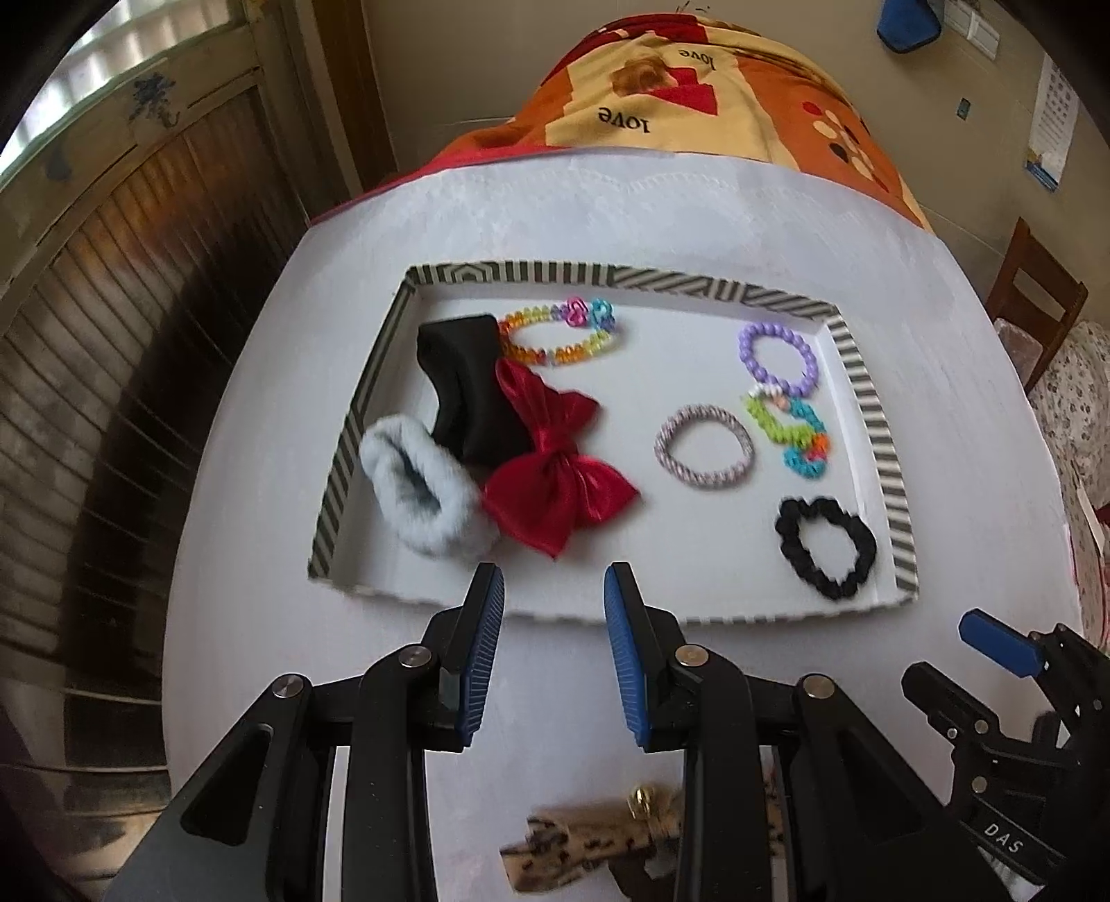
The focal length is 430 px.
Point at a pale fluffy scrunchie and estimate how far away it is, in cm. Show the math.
Location: (429, 499)
Endpoints: (387, 524), (459, 464)
Size in pixels = √((459 - 387)² + (524 - 464)²) = 94 px
Physical size ≈ 4.4 cm
Depth = focal length × physical size / size in pixels = 430 × 4.4 / 94 = 20.1 cm
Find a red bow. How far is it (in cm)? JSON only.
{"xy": [553, 490], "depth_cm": 21.3}
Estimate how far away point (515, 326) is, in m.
0.291
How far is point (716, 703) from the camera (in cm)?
6.2
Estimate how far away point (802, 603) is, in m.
0.205
